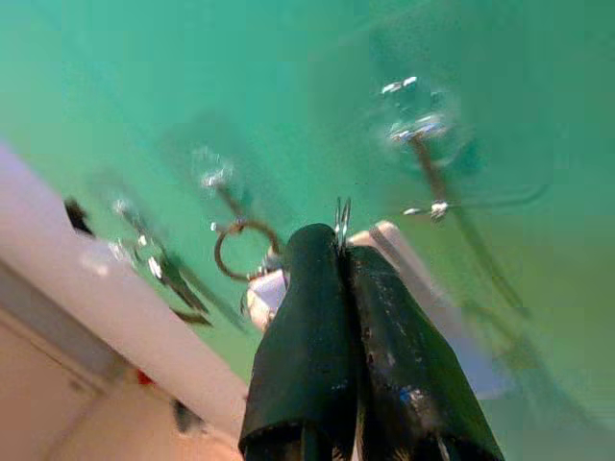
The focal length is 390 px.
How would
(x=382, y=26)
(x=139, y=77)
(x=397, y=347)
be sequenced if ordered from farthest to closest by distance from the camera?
(x=139, y=77) > (x=382, y=26) > (x=397, y=347)

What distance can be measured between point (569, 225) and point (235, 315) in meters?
0.214

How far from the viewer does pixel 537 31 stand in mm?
78

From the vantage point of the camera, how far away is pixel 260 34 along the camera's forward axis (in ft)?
0.347

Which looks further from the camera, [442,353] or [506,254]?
[506,254]

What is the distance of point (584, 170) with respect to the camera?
9.2 cm

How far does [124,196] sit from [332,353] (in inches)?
8.01

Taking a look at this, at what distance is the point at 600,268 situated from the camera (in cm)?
10.8

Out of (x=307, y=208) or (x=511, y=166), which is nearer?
(x=511, y=166)

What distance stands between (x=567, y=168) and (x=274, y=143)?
8.6cm

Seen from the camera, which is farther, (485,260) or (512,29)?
(485,260)

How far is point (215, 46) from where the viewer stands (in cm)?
11.7

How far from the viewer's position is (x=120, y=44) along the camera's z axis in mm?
136

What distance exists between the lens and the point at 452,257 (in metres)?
0.132

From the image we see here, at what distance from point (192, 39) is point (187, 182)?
74mm

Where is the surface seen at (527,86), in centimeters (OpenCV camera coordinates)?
(4.8, -3.1, 8.6)

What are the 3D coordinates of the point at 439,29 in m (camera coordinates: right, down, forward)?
(0.029, -0.043, 0.085)

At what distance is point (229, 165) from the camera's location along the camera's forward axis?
0.156 m

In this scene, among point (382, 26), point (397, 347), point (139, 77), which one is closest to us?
point (397, 347)

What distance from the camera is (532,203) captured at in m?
0.104

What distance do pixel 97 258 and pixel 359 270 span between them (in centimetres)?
29.2

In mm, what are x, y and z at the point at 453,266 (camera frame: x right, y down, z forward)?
(50, 13, 134)
